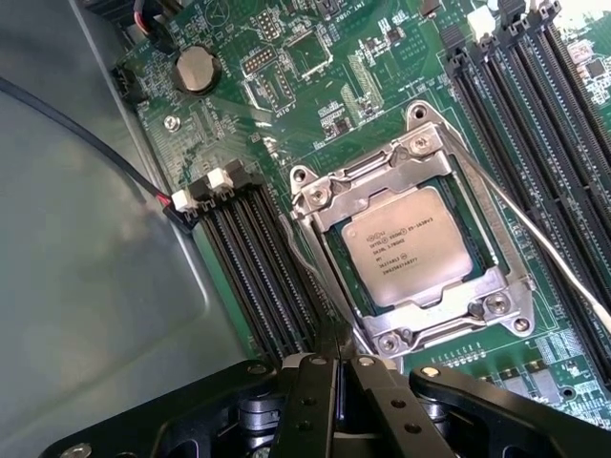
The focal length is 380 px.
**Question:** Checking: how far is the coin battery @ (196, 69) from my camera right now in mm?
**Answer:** 172

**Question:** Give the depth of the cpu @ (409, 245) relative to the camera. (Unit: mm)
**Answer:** 151

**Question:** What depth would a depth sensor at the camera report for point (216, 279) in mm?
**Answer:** 184

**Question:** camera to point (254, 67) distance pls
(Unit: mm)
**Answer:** 169

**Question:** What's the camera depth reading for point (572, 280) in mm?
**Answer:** 139

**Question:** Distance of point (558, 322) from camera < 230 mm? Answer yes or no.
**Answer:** yes

